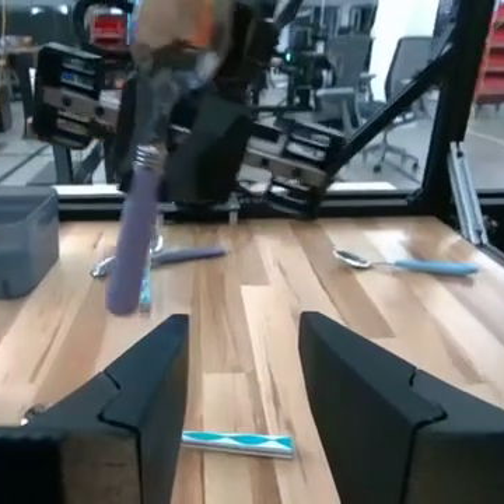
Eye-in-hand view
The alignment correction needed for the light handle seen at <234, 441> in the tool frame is 0.6cm right and 15.5cm down.
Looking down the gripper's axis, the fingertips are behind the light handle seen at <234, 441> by 13.5cm.
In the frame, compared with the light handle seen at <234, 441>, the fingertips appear higher.
